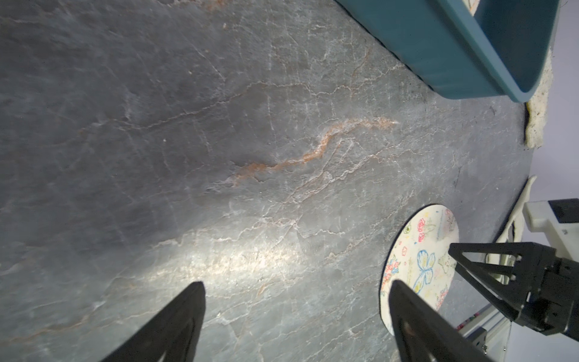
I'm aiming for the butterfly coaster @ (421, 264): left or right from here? right
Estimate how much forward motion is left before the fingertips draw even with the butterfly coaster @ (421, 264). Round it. 0.13 m
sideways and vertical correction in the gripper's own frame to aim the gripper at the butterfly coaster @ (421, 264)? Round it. right by 0.17 m and down by 0.13 m
